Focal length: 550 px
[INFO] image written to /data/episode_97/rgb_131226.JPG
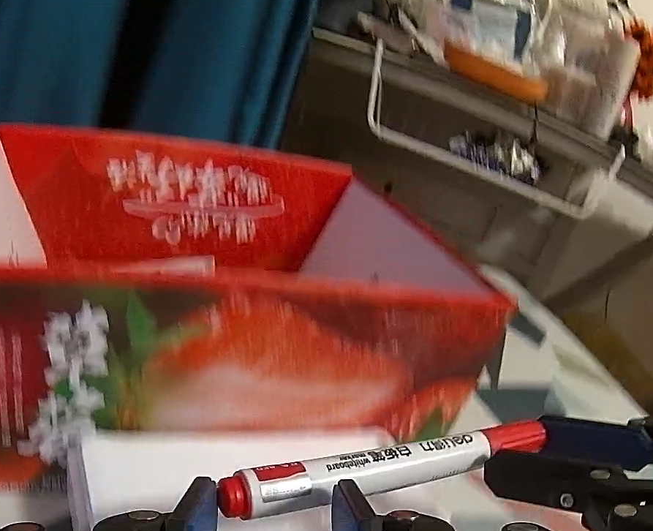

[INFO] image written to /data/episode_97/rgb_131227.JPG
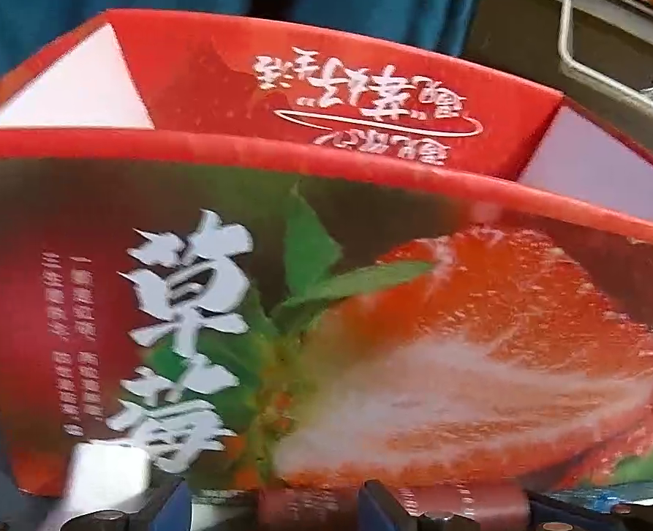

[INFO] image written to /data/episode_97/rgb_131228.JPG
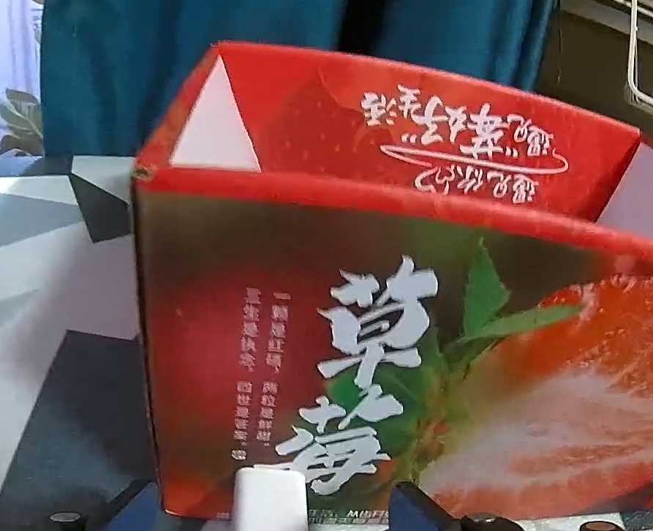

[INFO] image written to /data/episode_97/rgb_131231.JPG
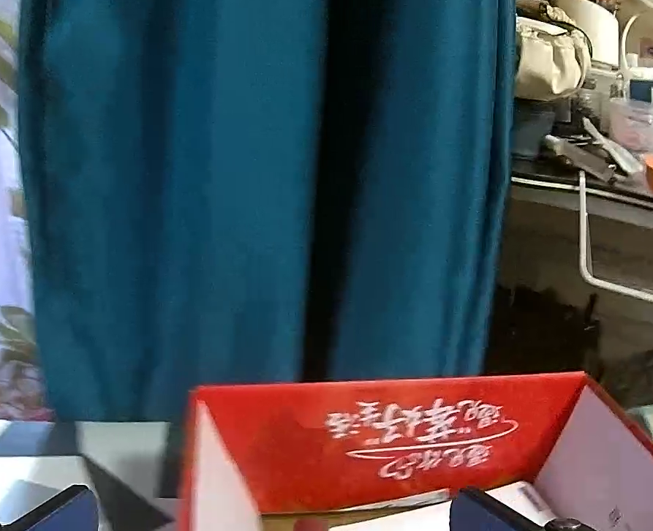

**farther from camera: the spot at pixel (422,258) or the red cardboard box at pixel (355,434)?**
Ranking the spot at pixel (422,258) and the red cardboard box at pixel (355,434) by depth, the farther comes out as the spot at pixel (422,258).

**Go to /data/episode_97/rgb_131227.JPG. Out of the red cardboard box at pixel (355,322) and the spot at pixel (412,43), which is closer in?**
Between the red cardboard box at pixel (355,322) and the spot at pixel (412,43), the lens is nearest to the red cardboard box at pixel (355,322).

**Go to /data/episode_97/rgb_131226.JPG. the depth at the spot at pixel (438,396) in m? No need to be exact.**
From the lens, the spot at pixel (438,396) is about 0.32 m away.

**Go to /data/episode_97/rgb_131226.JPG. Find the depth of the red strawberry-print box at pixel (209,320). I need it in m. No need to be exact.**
The red strawberry-print box at pixel (209,320) lies at roughly 0.23 m from the camera.

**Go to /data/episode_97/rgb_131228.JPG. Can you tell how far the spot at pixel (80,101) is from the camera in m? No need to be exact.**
The spot at pixel (80,101) sits 0.45 m from the camera.

